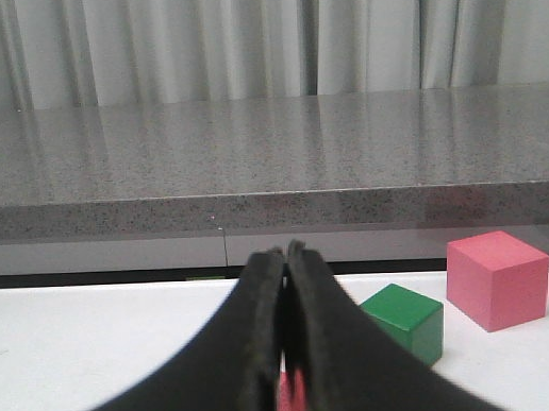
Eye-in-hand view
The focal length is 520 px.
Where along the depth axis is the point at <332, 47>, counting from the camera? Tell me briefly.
The point at <332, 47> lies at roughly 1078 millimeters from the camera.
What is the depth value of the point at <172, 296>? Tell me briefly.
Measured from the camera, the point at <172, 296> is 548 millimeters away.
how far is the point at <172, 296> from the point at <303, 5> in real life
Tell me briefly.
The point at <303, 5> and the point at <172, 296> are 738 millimeters apart.
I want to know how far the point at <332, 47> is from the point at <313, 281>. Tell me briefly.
The point at <332, 47> and the point at <313, 281> sit about 1041 millimeters from each other.
